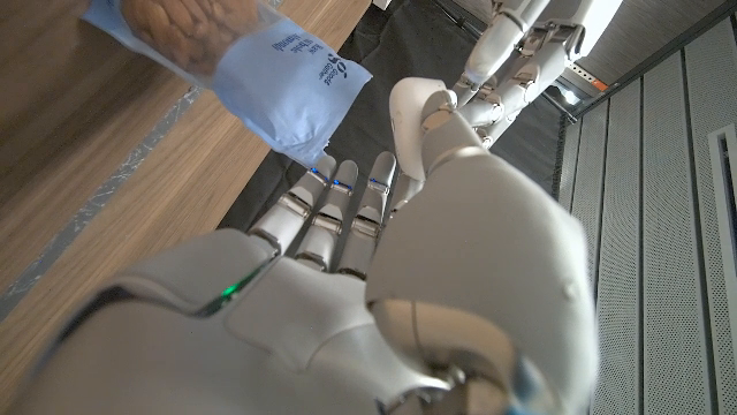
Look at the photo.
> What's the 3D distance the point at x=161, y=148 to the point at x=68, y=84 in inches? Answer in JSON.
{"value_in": 4.2}
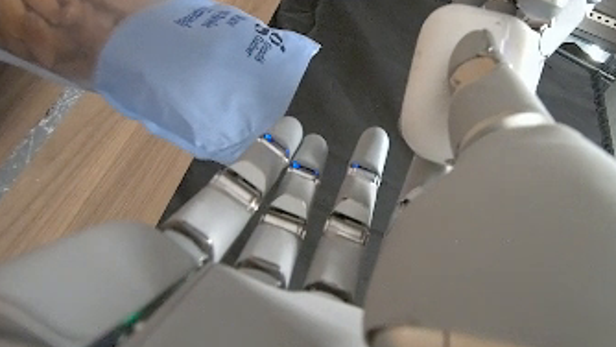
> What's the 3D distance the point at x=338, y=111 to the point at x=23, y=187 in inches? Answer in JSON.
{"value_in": 21.3}
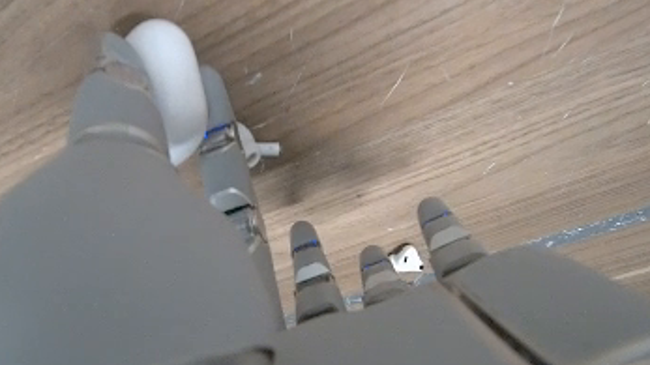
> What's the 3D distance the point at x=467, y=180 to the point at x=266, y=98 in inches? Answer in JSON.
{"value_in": 5.2}
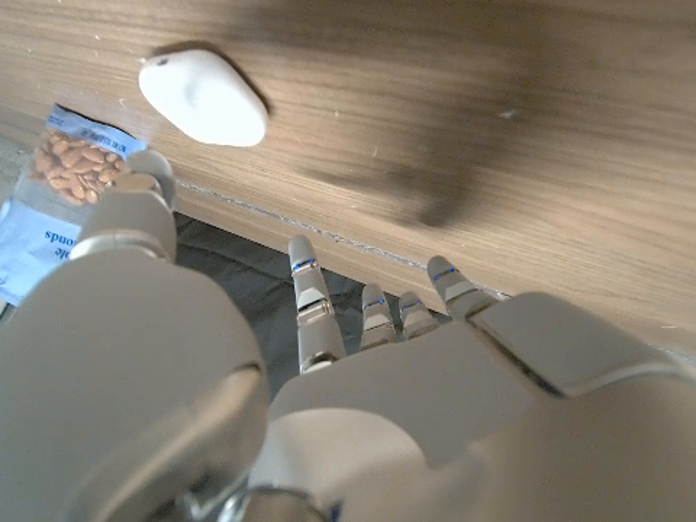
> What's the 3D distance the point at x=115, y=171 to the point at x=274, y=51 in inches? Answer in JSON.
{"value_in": 9.9}
